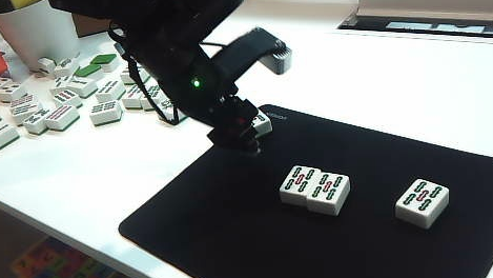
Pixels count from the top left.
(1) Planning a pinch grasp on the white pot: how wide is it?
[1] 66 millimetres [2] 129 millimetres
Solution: [2] 129 millimetres
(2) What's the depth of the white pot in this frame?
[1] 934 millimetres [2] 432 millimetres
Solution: [1] 934 millimetres
